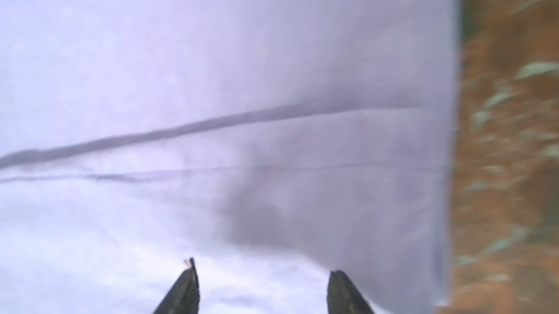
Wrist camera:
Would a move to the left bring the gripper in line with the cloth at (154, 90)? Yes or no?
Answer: yes
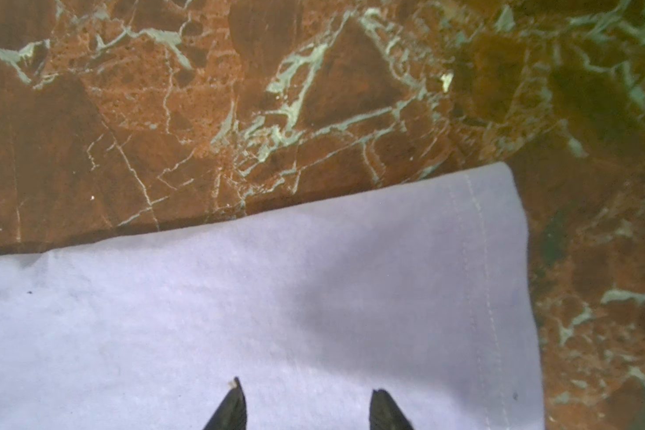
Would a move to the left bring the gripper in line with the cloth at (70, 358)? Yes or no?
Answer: yes
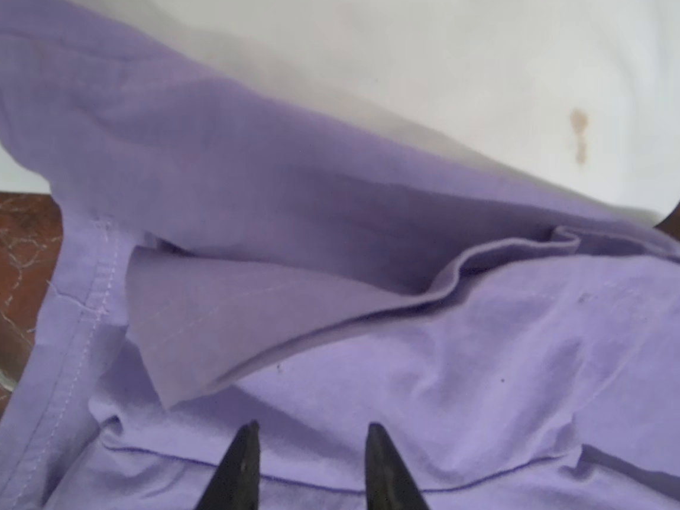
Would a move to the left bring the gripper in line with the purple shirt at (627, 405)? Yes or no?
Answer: no
